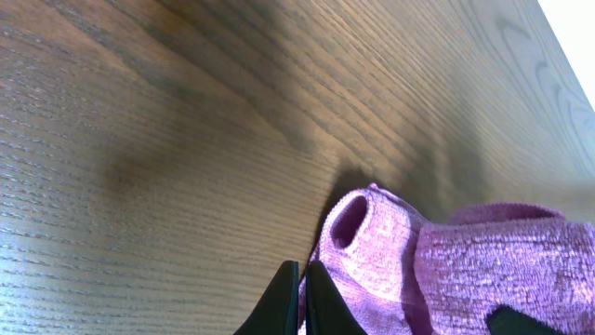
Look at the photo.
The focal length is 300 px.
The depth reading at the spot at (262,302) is seven centimetres.
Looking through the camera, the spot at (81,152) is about thirteen centimetres away.
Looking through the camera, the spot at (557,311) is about fourteen centimetres away.
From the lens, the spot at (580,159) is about fifty-nine centimetres away.
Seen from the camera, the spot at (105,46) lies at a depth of thirteen centimetres.
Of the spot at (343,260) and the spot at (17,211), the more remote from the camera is the spot at (343,260).
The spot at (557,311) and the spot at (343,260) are eleven centimetres apart.
